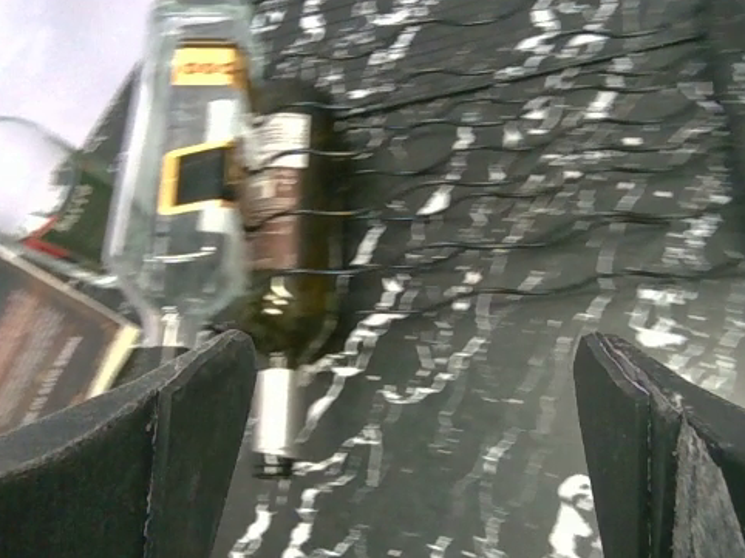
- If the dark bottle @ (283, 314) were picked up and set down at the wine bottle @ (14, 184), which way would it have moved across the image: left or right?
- Left
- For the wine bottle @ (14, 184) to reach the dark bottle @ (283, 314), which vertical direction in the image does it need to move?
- Down
